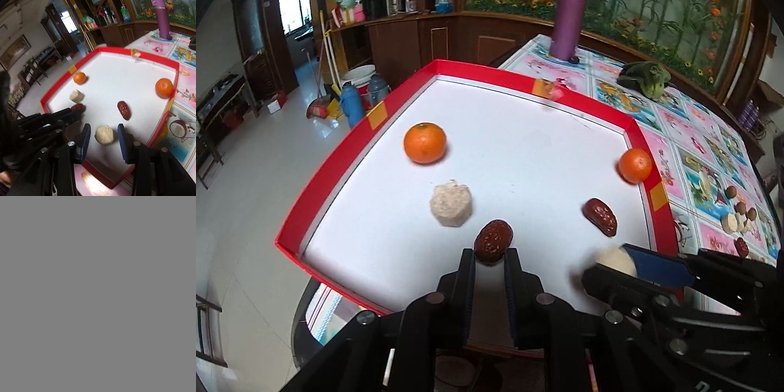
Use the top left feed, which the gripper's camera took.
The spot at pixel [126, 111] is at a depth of 0.131 metres.
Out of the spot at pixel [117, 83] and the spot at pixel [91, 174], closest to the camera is the spot at pixel [91, 174].
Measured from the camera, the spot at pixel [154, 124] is 0.113 metres away.
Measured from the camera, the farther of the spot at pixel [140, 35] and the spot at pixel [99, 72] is the spot at pixel [140, 35].
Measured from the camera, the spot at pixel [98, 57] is 0.291 metres away.
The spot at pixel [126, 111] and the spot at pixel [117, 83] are 0.076 metres apart.
